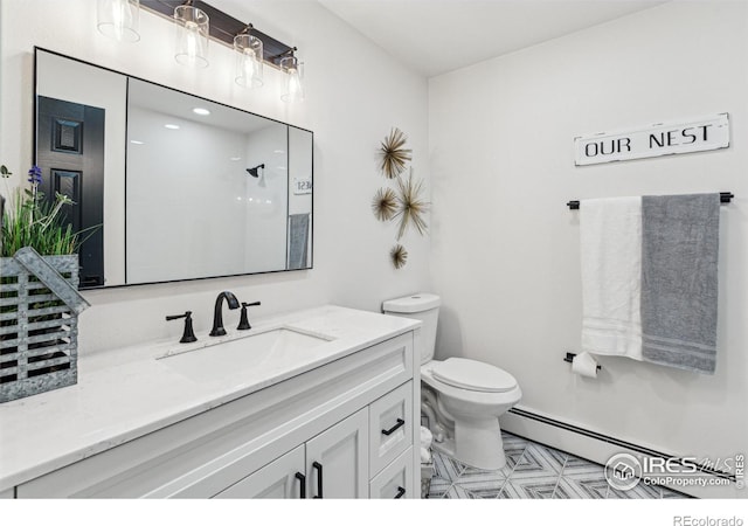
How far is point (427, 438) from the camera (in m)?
1.735
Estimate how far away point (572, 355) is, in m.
2.023
